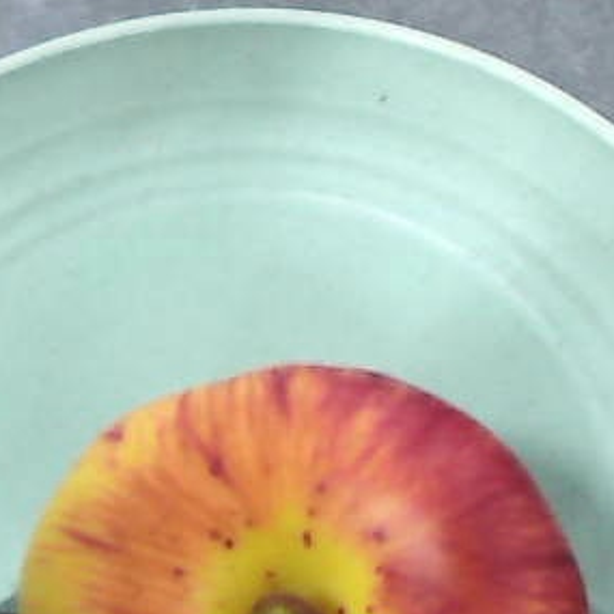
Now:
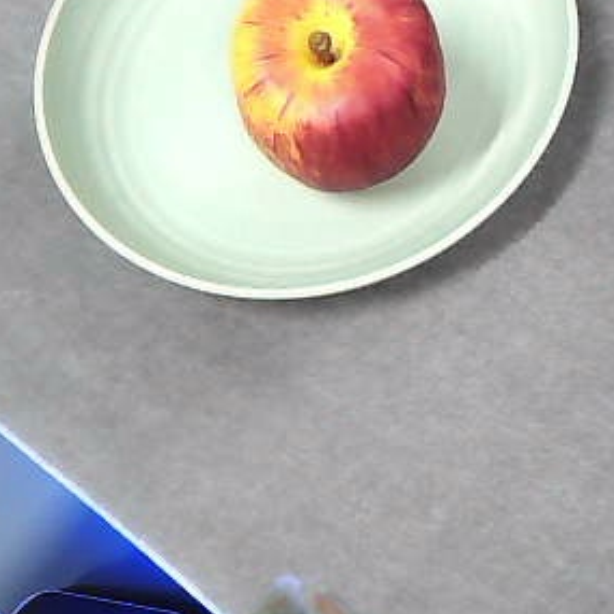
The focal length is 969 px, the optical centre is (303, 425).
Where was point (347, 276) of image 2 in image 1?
out of view
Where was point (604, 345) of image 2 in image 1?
out of view
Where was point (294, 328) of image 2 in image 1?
out of view
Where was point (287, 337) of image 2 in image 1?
out of view
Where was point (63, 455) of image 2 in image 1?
out of view
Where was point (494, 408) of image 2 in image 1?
out of view
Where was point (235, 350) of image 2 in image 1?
out of view
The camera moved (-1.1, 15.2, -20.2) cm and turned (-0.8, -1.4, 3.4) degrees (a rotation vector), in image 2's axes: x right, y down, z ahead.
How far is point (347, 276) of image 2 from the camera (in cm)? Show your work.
Same point in image 1: out of view, so can't triangulate
Depth by eye ≈ 33.4 cm
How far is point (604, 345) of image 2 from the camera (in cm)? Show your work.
Same point in image 1: out of view, so can't triangulate
Depth by eye ≈ 32.8 cm
